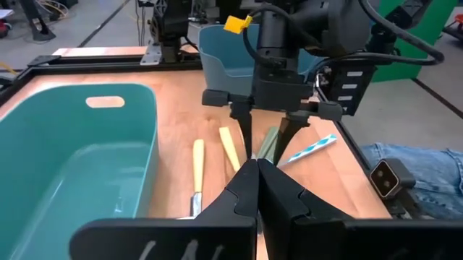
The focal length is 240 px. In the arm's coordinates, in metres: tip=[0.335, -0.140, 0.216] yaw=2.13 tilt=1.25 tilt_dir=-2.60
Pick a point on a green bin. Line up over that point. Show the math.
Green bin: at (79, 145)
Going straight down, the gripper lands: below the picture
Gap right in the picture ≈ -0.267 m
Gap up in the picture ≈ 0.229 m
Picture right, in the arm's axes = (cos(yaw), sin(yaw)) = (cos(2.13), sin(2.13)) = (-0.531, 0.848)
Picture up, in the arm's axes = (-sin(yaw), cos(yaw)) = (-0.848, -0.531)
Move = gap right × picture right + gap up × picture up = -0.267 × (-0.531, 0.848) + 0.229 × (-0.848, -0.531) = (-0.052, -0.348) m
New position = tip + move = (0.335, -0.140) + (-0.052, -0.348) = (0.283, -0.488) m
Distance to move = √((-0.052)² + (-0.348)²) = 0.352 m
Lined up before moving (within 0.02 m)? 0.352 ≥ 0.02, so no
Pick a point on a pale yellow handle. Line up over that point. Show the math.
Pale yellow handle: at (198, 145)
Going straight down, the gripper lands: below the picture
Gap right in the picture ≈ -0.063 m
Gap up in the picture ≈ 0.240 m
Picture right, in the arm's axes = (cos(yaw), sin(yaw)) = (cos(2.13), sin(2.13)) = (-0.531, 0.848)
Picture up, in the arm's axes = (-sin(yaw), cos(yaw)) = (-0.848, -0.531)
Move = gap right × picture right + gap up × picture up = -0.063 × (-0.531, 0.848) + 0.240 × (-0.848, -0.531) = (-0.170, -0.181) m
New position = tip + move = (0.335, -0.140) + (-0.170, -0.181) = (0.165, -0.321) m
Distance to move = √((-0.170)² + (-0.181)²) = 0.248 m
Lined up before moving (within 0.02 m)? 0.248 ≥ 0.02, so no
